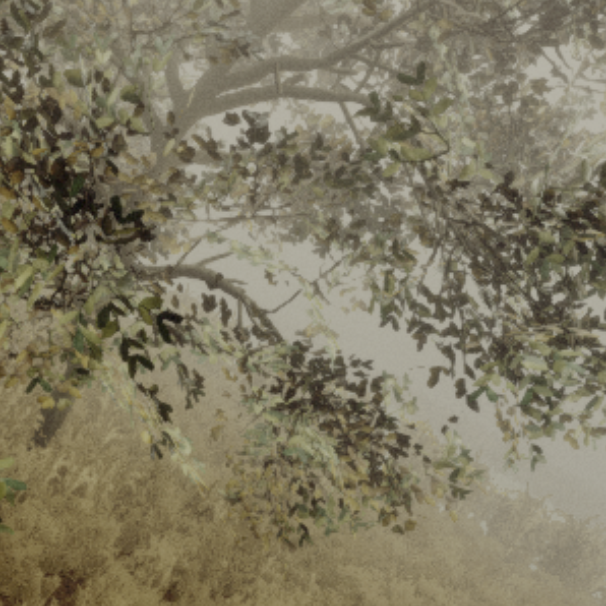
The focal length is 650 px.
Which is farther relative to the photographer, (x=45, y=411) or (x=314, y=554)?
(x=314, y=554)

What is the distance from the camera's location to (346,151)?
547 centimetres

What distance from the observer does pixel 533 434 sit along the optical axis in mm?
5644

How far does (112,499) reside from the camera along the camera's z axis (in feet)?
22.1

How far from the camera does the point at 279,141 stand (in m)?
4.85

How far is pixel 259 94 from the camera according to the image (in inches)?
272

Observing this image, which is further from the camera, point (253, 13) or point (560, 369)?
point (253, 13)

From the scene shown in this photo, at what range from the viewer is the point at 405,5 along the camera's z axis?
7557mm

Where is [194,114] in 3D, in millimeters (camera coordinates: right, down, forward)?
(-1255, -2096, 7172)

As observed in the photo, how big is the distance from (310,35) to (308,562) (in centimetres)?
761

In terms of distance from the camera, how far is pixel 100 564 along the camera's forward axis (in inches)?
227

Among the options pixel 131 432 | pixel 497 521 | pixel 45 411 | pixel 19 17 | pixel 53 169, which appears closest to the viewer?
pixel 53 169

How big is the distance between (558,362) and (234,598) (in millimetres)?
3887

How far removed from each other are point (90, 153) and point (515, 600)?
11.1 m

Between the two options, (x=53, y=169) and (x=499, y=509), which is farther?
(x=499, y=509)

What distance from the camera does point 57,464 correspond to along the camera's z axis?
6023 mm

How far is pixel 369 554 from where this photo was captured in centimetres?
923

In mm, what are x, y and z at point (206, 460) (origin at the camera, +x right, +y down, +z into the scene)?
(-1624, 2556, 10391)

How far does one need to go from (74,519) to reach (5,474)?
1047mm

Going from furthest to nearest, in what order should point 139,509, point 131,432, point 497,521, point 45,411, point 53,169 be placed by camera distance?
1. point 497,521
2. point 131,432
3. point 45,411
4. point 139,509
5. point 53,169

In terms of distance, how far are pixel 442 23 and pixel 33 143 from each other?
345 cm

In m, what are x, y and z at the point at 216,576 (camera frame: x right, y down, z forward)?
(-0.89, 2.72, 6.37)
